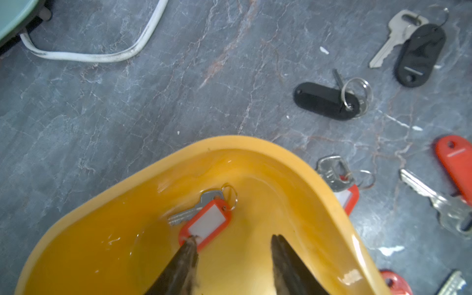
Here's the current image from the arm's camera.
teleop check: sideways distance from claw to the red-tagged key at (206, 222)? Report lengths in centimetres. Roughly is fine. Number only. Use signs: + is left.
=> +2
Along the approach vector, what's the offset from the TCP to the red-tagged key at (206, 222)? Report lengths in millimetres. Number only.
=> 28
